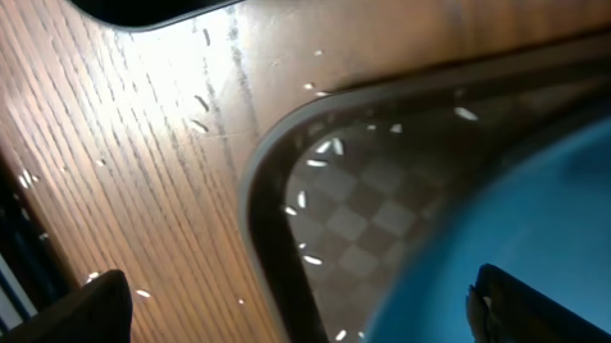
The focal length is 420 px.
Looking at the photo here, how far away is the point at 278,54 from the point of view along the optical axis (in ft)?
0.441

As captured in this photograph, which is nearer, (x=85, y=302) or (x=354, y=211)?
(x=85, y=302)

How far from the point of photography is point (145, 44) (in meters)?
0.141

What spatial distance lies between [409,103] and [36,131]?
5.82 inches

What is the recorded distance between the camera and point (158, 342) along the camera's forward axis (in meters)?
0.210

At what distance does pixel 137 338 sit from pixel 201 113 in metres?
0.132

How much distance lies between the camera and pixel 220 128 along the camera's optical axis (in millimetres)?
150

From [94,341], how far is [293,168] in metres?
0.085

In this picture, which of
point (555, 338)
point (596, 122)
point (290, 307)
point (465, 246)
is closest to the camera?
point (555, 338)

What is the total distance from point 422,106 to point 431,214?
0.039m

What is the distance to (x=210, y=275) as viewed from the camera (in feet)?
0.601

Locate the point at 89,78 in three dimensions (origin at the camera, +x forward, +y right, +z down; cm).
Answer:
(15.1, -8.1, -3.5)

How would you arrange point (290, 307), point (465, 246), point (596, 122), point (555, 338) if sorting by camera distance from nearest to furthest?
point (555, 338)
point (596, 122)
point (465, 246)
point (290, 307)

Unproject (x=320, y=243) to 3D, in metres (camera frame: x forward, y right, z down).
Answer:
(0.162, 0.006, 0.028)

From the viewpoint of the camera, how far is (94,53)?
0.481ft

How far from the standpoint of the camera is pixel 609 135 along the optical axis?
0.389 ft

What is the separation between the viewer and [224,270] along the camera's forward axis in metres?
0.180

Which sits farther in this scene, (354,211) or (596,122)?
(354,211)

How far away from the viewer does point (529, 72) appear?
12.2 centimetres

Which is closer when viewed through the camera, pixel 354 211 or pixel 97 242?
pixel 354 211

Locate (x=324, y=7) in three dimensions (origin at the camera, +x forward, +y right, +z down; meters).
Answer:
(0.125, 0.006, -0.050)

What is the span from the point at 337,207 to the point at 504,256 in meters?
0.058

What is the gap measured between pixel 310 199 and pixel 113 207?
0.288 ft
